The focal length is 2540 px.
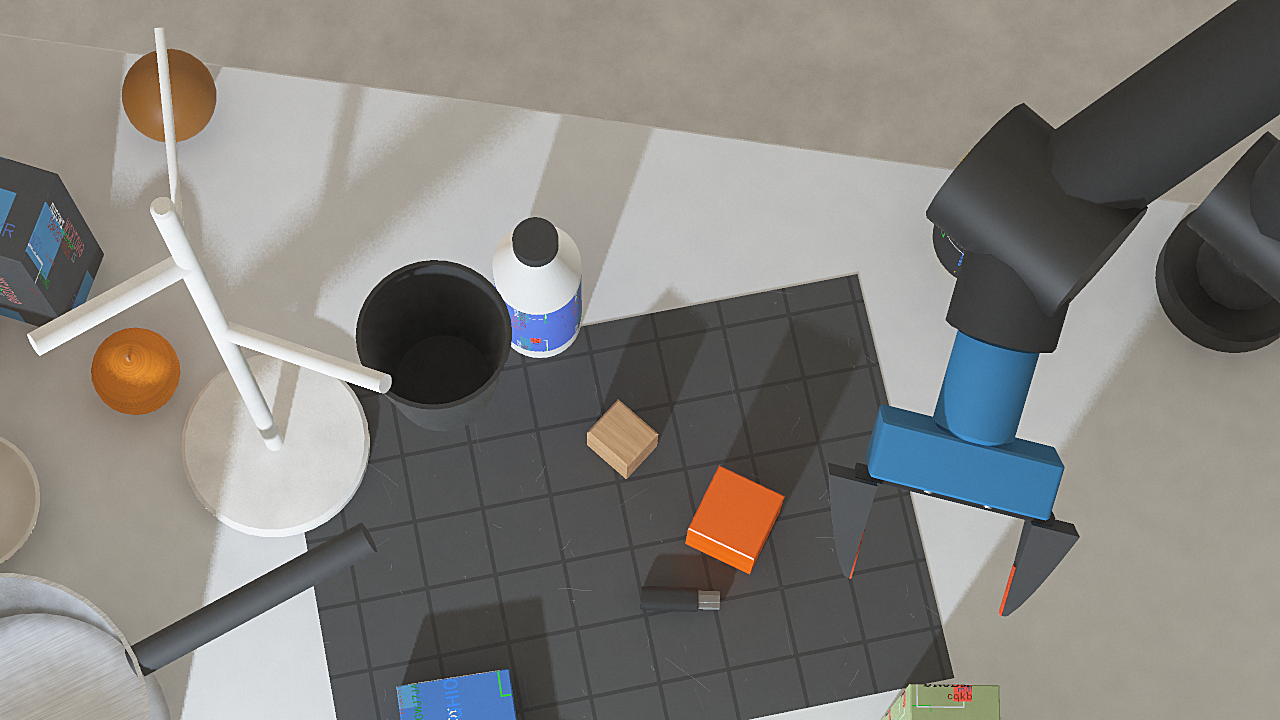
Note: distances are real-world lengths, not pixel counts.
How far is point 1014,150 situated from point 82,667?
0.763m

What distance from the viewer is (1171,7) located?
2.640m

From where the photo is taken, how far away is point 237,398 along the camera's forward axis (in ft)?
5.804

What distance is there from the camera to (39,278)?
168.1cm

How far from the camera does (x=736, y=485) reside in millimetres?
1722

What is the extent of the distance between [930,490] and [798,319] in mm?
430

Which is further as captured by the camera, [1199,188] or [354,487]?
[1199,188]

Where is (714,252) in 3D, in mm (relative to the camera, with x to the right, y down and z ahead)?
(54, -77, 1821)

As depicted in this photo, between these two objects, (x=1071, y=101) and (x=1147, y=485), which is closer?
(x=1147, y=485)

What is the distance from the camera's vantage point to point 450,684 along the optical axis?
1.703 metres

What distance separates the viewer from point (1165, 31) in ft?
8.635

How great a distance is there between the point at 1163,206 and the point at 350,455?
2.007 feet

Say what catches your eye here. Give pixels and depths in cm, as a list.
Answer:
- ball (185, 94): 178.2 cm
- block (622, 439): 174.2 cm

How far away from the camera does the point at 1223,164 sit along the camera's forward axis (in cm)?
259.2

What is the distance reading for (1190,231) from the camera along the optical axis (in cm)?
179.6

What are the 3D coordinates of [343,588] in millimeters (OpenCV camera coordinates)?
(-204, 157, 1747)

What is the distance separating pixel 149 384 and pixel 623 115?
95.5 centimetres

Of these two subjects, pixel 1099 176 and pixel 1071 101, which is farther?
pixel 1071 101
